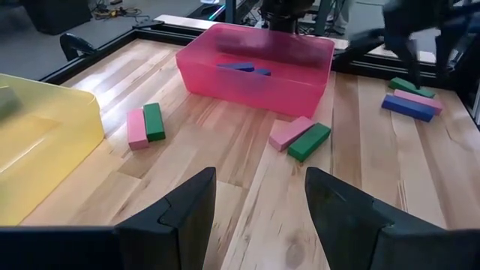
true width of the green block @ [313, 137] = 2.6 centimetres
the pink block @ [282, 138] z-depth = 34.8 centimetres
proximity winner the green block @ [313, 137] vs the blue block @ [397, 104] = the green block
